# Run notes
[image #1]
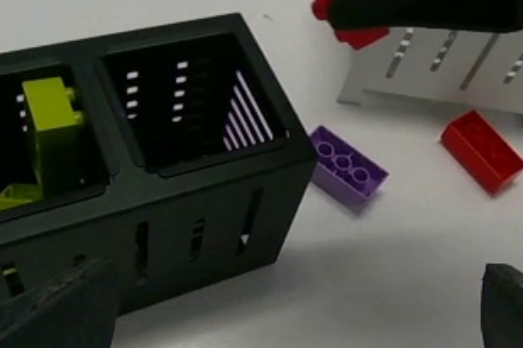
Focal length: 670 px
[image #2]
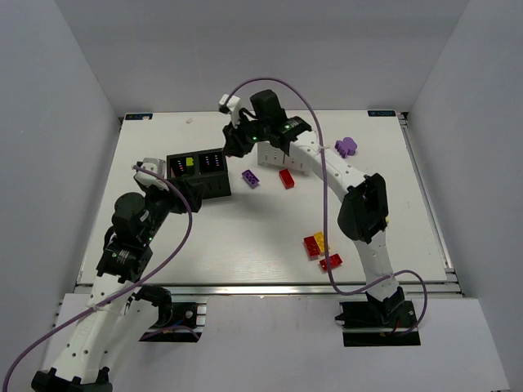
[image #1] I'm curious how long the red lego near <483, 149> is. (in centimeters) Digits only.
6.8
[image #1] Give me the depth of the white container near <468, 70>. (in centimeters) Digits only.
51.5
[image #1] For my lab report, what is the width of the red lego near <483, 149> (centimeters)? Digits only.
4.0
